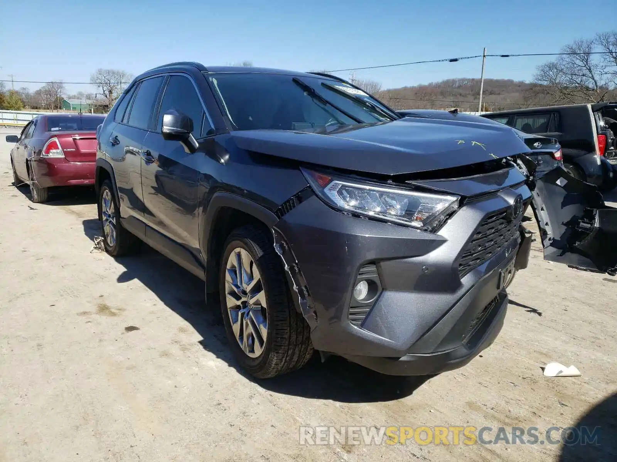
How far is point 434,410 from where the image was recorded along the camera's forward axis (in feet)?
8.66

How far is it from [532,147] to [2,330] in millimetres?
4638

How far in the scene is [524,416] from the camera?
260 centimetres

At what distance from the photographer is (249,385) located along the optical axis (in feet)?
9.38

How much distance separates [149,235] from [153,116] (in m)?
1.02

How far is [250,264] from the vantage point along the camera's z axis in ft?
8.88

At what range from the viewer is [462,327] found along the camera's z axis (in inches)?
89.7

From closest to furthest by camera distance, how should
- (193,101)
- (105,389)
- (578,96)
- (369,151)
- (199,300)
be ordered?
(369,151) → (105,389) → (193,101) → (199,300) → (578,96)

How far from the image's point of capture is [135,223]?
4.48 metres

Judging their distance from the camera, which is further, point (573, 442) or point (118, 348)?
point (118, 348)

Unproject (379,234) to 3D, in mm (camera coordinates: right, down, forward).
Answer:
(307, 16, 2094)

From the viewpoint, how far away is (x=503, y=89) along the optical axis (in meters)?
56.2

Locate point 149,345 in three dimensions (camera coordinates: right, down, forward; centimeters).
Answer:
(-110, 79, 334)

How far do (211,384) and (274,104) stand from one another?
6.27 feet

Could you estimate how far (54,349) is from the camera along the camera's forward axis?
3.29 meters

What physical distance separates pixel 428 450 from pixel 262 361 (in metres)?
0.96

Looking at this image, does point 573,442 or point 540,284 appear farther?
point 540,284

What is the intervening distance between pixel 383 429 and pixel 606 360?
5.68ft

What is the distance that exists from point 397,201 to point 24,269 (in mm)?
4342

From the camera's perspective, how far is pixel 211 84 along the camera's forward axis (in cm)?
342

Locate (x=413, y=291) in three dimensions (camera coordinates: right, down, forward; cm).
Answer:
(46, 26, 212)

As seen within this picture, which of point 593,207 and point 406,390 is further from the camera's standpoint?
point 593,207

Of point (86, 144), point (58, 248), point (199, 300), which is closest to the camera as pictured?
point (199, 300)
